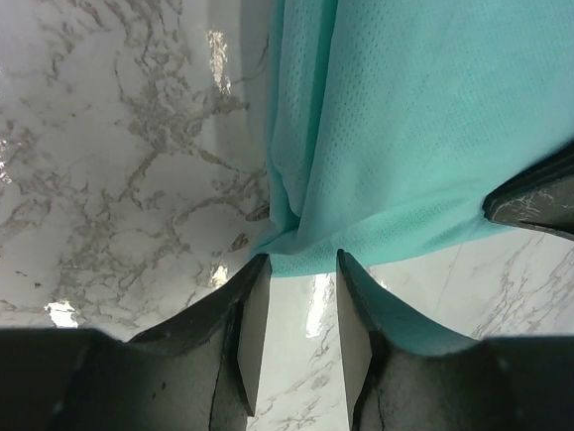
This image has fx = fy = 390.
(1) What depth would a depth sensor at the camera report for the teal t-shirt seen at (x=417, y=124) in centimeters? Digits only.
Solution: 12.1
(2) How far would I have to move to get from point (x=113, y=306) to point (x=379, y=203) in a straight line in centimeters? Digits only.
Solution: 10.0
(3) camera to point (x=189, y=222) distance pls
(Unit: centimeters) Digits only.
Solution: 13.2
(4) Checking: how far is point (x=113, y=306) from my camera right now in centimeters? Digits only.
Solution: 13.7
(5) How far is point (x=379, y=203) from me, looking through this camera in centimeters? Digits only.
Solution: 13.9
